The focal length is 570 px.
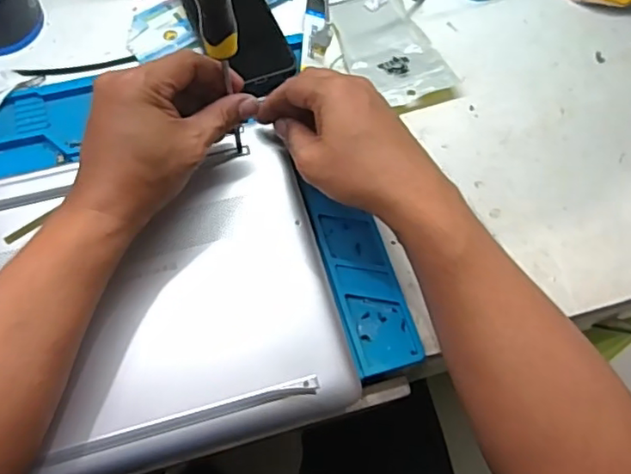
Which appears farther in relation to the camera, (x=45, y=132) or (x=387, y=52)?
(x=387, y=52)

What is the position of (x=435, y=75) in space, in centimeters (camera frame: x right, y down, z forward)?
(11.1, -15.1, 54.1)

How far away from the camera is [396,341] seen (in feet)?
1.49

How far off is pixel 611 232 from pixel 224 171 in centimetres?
33.2

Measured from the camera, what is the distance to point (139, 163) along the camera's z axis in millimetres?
365

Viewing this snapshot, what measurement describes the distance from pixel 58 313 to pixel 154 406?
103 mm

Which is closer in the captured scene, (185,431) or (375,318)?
(185,431)

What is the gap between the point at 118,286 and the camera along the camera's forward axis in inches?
16.49

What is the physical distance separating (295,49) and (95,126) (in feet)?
0.77

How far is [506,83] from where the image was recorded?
561 millimetres

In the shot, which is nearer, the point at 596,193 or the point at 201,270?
the point at 201,270

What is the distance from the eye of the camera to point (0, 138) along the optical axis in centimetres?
48.6

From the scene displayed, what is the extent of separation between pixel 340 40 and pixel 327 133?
0.681ft

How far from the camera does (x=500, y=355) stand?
0.36 m

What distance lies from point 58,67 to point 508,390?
47.3 cm

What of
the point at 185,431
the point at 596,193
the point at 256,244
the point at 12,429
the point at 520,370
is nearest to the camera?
the point at 12,429

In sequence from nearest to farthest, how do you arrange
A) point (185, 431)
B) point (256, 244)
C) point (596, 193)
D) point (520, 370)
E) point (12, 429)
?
point (12, 429)
point (520, 370)
point (185, 431)
point (256, 244)
point (596, 193)

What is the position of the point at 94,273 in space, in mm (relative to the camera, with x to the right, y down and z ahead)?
(-144, 24, 364)

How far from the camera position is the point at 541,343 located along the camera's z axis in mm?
358

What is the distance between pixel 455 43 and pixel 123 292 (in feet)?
1.31

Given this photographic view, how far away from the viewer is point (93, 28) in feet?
1.80

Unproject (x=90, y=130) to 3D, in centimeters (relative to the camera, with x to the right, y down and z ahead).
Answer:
(-15.1, -7.1, 37.1)

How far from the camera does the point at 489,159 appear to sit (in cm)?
52.6
